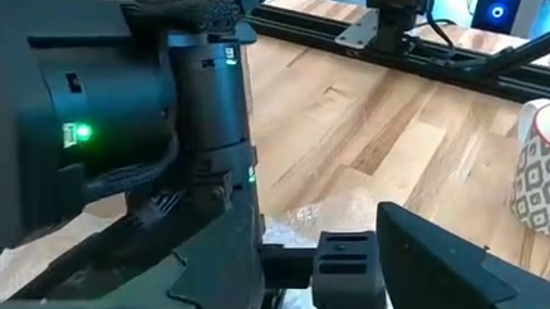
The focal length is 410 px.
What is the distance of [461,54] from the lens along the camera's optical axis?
583mm

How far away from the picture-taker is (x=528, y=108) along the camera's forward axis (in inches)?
15.43

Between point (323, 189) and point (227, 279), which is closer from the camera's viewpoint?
point (227, 279)

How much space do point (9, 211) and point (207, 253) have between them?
89 millimetres

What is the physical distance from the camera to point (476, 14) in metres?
2.14

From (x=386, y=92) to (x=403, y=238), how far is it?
51.6cm

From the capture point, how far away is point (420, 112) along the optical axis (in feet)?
1.75

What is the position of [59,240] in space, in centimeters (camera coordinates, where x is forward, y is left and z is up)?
(42.4, 22.4, -8.9)

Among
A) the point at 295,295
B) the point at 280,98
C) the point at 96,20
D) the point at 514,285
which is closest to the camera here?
the point at 514,285

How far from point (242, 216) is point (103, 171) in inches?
2.86

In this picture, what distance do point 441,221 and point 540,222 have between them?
88mm

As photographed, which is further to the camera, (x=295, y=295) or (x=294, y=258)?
(x=295, y=295)

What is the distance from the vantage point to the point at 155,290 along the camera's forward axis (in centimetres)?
6.1

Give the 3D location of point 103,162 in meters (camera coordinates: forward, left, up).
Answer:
(0.142, 0.059, -0.003)

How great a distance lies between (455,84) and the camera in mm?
570

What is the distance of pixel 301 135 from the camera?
51.9 cm

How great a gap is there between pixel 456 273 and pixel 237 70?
0.15 m

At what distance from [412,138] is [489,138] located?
9.1cm

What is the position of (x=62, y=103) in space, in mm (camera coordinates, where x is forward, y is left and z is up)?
(128, 67, 16)

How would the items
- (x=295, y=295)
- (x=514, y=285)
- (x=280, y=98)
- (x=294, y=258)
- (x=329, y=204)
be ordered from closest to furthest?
(x=514, y=285)
(x=294, y=258)
(x=295, y=295)
(x=329, y=204)
(x=280, y=98)

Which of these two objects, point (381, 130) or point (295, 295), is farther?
point (381, 130)

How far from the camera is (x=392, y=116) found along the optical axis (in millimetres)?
533

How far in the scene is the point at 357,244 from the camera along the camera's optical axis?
0.24m
